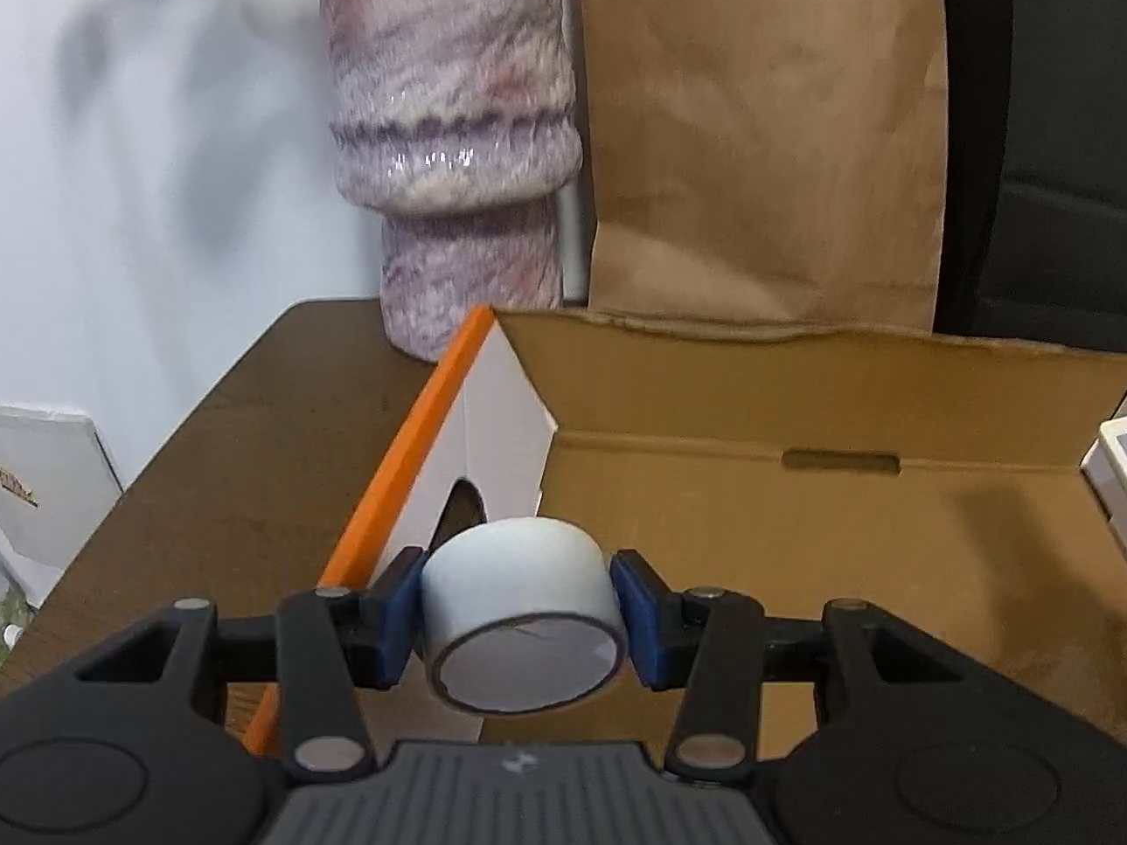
Going by the picture, should the brown paper shopping bag @ x=767, y=70 be shifted right or left to make it more off-centre?
a. left
b. right
b
To put the brown paper shopping bag @ x=767, y=70 at the image centre by sliding the object itself, should it move left or right?
a. left
b. right
a
